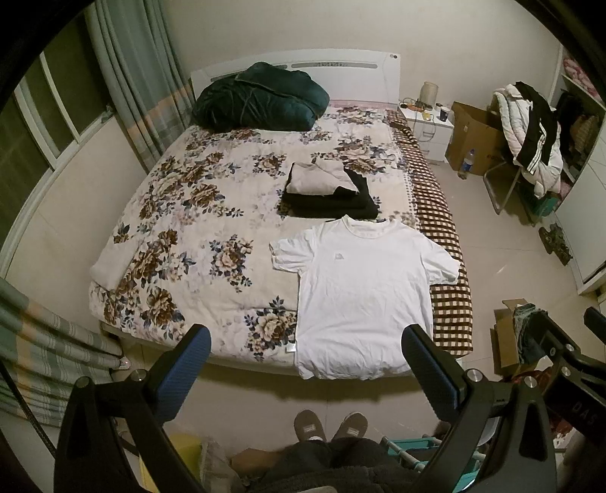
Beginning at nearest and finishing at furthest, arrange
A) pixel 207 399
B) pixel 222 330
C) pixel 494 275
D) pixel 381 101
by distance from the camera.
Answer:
1. pixel 222 330
2. pixel 207 399
3. pixel 494 275
4. pixel 381 101

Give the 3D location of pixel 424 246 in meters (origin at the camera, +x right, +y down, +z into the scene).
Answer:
(0.453, -0.039, 0.782)

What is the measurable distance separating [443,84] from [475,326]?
6.743 ft

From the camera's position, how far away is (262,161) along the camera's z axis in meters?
1.16

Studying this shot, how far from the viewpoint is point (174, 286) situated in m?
0.80

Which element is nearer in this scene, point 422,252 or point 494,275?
point 422,252

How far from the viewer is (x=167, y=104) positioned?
55.26 inches

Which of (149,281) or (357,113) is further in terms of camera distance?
(357,113)

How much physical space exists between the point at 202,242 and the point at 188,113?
1670mm

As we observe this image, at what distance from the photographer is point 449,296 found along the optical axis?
2.284 ft

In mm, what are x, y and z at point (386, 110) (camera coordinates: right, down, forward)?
(663, -1184, 1508)

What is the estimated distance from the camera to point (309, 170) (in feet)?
2.78

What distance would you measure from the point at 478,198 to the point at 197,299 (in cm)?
226.7

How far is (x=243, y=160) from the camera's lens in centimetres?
118.5

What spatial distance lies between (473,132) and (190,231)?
222.2 cm

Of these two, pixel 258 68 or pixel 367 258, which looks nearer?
pixel 367 258

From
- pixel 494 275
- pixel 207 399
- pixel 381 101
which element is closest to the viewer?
pixel 207 399

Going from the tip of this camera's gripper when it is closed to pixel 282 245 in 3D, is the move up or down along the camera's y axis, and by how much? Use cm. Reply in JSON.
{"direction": "up", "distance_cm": 7.6}

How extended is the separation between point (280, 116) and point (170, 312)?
50.97 inches

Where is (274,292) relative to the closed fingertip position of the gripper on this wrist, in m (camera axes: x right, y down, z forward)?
(-0.100, 0.085, 0.640)

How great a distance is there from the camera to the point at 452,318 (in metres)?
0.67

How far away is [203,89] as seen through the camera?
64.24 inches

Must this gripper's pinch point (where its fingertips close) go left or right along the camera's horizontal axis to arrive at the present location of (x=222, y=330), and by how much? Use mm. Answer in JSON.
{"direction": "left", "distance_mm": 277}

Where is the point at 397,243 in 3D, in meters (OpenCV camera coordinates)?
(0.339, -0.049, 0.793)

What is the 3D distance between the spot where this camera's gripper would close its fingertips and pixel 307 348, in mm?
602

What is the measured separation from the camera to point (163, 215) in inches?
39.66

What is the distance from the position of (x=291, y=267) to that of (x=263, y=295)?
136mm
